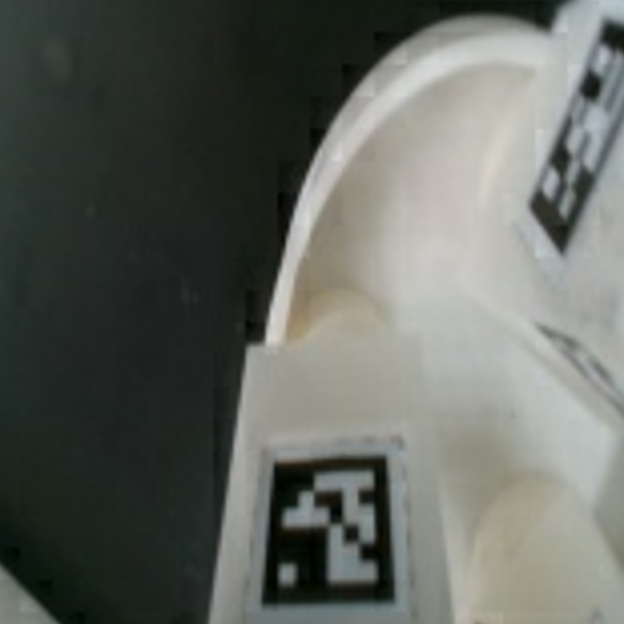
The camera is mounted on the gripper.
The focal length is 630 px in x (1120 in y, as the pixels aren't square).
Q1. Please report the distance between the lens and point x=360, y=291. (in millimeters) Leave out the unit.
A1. 158

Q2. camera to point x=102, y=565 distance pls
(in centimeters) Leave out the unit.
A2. 18.4

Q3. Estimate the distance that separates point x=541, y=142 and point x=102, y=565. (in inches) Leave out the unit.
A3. 5.4

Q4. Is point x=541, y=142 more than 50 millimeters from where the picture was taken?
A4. Yes.

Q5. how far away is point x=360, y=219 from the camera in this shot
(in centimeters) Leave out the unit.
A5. 15.5

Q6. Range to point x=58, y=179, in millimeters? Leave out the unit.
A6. 165

